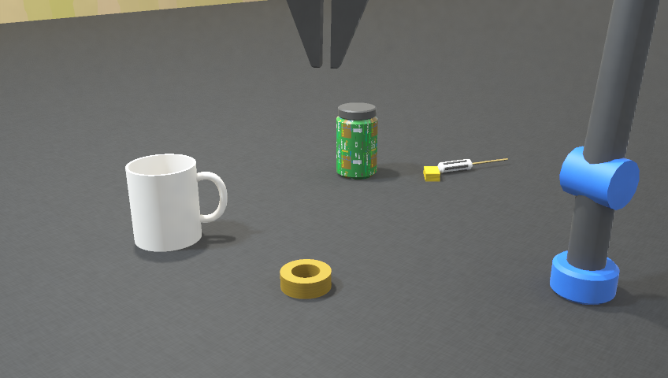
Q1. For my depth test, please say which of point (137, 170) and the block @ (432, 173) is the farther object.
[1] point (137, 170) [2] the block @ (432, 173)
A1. 2

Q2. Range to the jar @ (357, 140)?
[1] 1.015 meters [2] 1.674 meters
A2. 1

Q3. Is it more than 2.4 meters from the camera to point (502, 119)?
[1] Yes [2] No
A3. 2

